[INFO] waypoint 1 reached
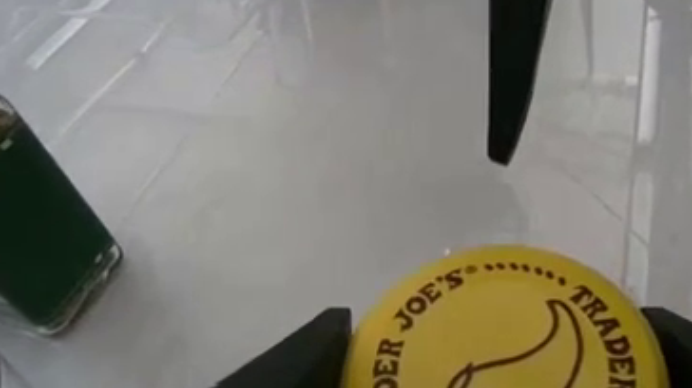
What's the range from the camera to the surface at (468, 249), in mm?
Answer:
99
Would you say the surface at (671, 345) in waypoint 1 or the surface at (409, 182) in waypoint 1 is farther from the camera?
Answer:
surface at (409, 182) in waypoint 1
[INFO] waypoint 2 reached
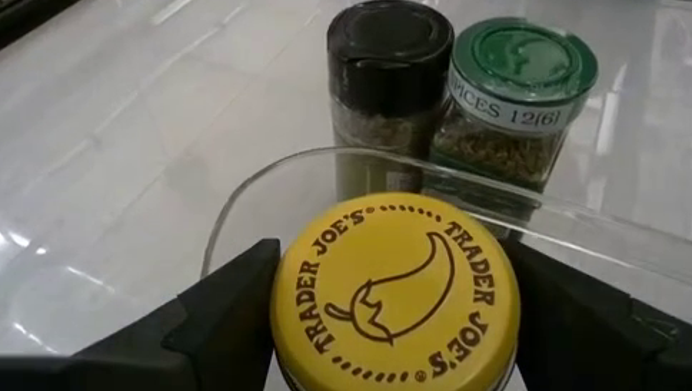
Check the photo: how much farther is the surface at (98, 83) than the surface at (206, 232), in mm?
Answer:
77
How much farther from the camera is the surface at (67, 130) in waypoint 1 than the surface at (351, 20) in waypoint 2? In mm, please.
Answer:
178
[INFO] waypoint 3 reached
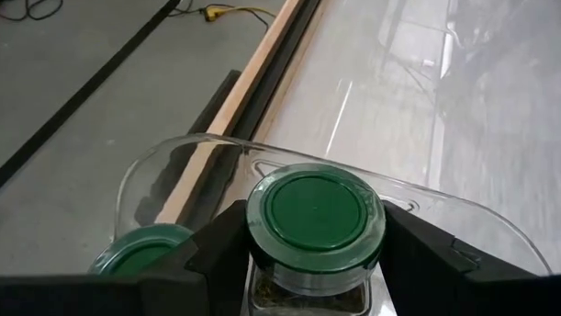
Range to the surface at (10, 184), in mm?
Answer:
1145
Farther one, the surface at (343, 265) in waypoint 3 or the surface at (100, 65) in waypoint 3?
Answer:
surface at (100, 65) in waypoint 3
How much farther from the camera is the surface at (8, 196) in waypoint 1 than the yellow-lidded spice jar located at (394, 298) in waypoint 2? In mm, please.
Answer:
126
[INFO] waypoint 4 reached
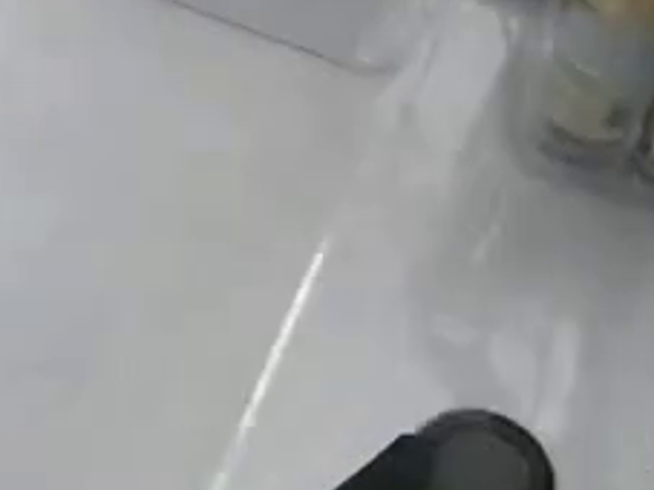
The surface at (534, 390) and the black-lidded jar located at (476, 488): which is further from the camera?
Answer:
surface at (534, 390)
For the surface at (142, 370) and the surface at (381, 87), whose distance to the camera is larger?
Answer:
surface at (381, 87)
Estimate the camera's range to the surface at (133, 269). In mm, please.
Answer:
426
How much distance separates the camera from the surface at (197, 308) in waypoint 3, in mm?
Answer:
57
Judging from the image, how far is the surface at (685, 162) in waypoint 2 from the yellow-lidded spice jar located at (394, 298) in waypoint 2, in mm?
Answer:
246
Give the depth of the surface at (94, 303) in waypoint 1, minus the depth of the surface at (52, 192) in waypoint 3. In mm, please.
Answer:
-874
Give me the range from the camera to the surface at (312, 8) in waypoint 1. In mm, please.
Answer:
377
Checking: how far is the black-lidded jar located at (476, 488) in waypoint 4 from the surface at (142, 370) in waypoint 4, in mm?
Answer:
182
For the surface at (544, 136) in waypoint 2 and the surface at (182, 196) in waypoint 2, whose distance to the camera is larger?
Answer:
surface at (182, 196) in waypoint 2
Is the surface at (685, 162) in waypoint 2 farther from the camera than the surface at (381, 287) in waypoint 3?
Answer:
yes
